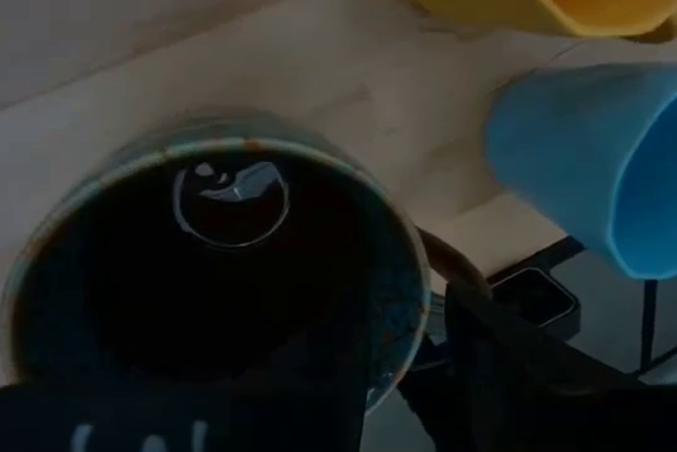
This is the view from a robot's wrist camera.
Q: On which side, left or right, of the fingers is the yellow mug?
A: Right
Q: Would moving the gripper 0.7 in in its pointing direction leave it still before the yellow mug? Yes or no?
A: Yes
